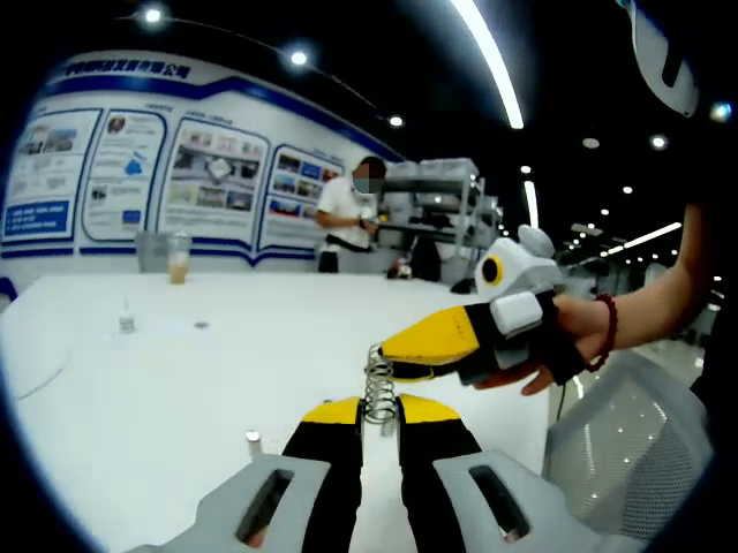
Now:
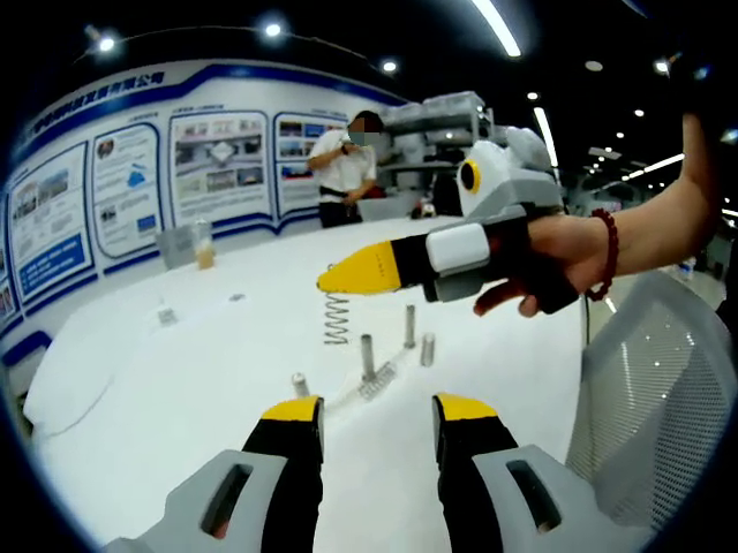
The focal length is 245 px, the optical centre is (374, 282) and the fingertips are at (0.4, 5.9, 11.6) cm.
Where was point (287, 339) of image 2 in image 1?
[248, 384]
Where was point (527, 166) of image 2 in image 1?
[537, 255]
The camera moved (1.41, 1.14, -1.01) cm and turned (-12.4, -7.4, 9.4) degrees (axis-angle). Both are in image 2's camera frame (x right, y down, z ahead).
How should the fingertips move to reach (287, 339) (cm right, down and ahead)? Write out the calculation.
Same point in image 1: (248, 384)
Lens distortion: too large to triangulate
Depth by eye: about 33.5 cm
Right of the camera: about -12.6 cm
Down from the camera: about 8.3 cm
From the fingertips = (right, down, depth) - fingertips = (-12.6, 8.3, 33.5) - (0.4, 5.9, 11.6) = (-13.0, 2.4, 21.9) cm
Between the fingers? no
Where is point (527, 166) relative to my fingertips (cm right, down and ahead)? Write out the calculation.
Same point in image 1: (537, 255)
Lens distortion: too large to triangulate
Depth by eye: about 13.7 cm
Right of the camera: about 11.1 cm
Down from the camera: about -8.4 cm
From the fingertips = (right, down, depth) - fingertips = (11.1, -8.4, 13.7) - (0.4, 5.9, 11.6) = (10.7, -14.3, 2.1) cm
Between the fingers? no
